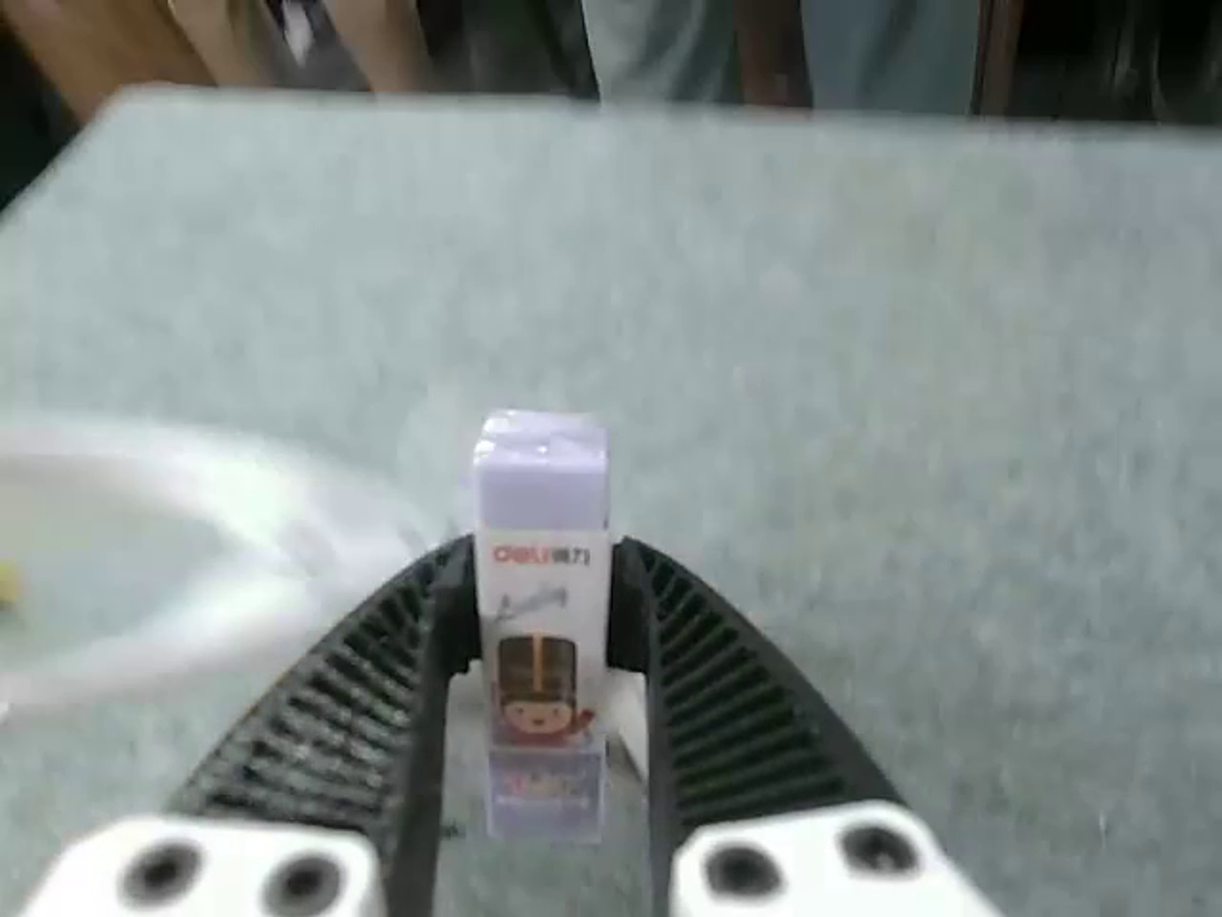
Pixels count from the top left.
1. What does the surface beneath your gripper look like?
Speckled grey-green tabletop
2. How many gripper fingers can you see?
Two
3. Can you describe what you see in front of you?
My two black ribbed fingers are closed around a small lavender and white block with a cartoon figure printed on it. Below is a speckled grey-green surface, with a blurry white curved object to the left. Beyond the far edge, parts of people and some darker shapes are visible in the background.
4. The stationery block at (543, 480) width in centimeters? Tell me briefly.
Best guess: 1.9 centimetres.
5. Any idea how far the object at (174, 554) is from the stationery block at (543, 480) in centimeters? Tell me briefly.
Around 34.3 centimetres, point to point.
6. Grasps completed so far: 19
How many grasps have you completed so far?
19 grasps
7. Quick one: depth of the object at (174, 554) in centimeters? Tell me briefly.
40.3 centimetres, roughly.
